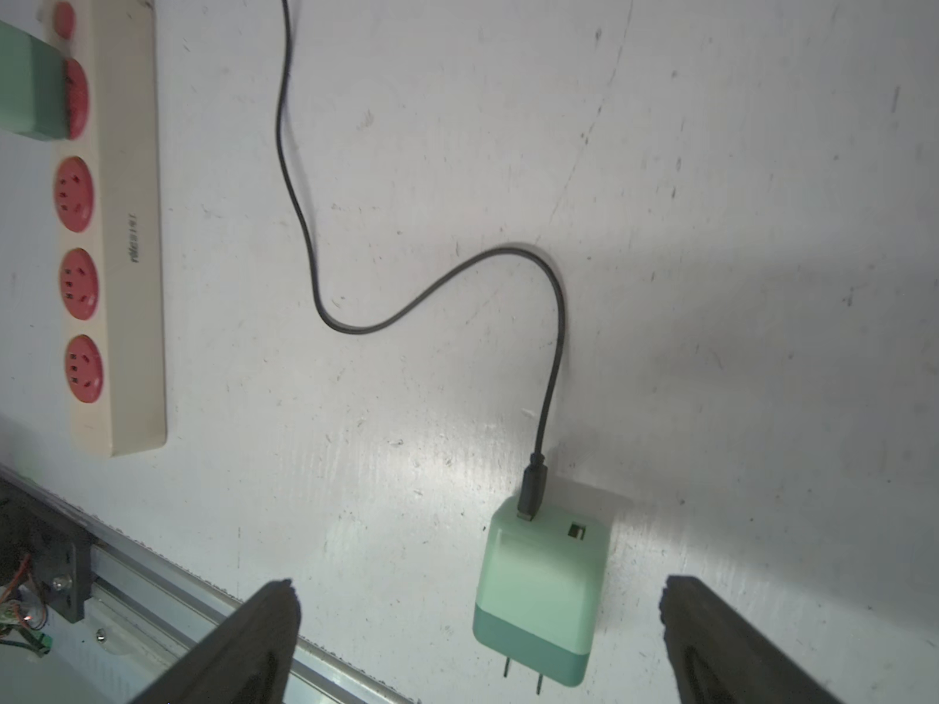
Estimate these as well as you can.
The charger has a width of 4 centimetres.
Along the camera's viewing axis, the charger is 13 centimetres out.
